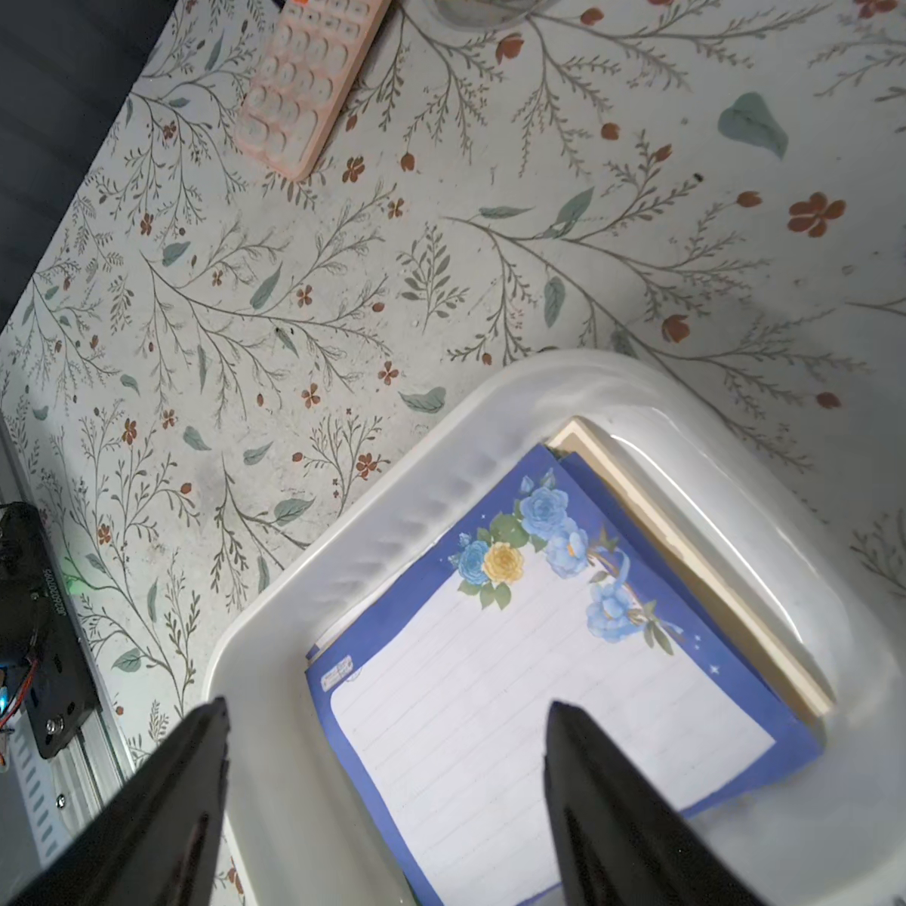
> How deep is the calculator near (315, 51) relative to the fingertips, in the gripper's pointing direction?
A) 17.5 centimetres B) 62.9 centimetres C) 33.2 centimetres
C)
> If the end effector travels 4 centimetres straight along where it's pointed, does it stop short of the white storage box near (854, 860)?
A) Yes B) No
B)
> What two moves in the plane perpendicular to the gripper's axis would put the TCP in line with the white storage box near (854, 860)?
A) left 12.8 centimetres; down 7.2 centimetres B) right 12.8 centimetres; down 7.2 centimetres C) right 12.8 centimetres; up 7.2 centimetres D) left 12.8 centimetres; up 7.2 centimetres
B)
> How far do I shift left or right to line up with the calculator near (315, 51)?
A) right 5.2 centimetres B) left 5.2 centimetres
B)
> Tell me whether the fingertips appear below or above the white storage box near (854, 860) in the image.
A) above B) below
A)
